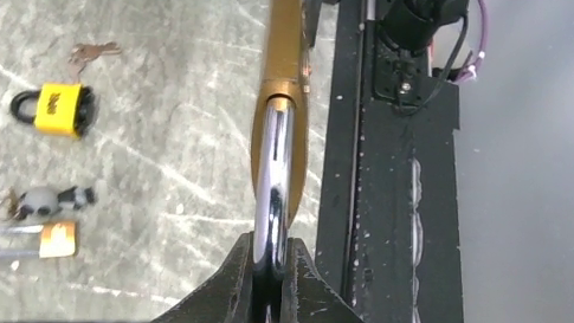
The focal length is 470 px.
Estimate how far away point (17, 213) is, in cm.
39.1
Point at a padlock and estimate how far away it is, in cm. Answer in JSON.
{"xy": [66, 107], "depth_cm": 41.3}
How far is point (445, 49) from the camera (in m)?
0.596
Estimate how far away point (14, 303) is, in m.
0.370
